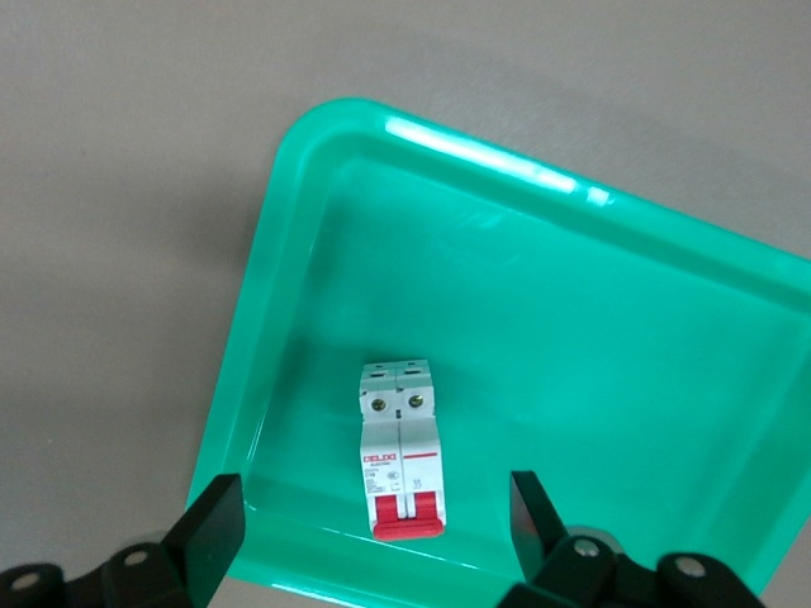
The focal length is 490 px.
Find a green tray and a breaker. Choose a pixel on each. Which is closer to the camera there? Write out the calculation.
Green tray: at (615, 342), depth ~ 27.0 cm
Breaker: at (401, 452), depth ~ 21.5 cm
Comparison: 21.5 < 27.0
Closer to the camera: breaker
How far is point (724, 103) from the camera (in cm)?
24.1
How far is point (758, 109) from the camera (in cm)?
24.2
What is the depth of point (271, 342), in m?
0.254
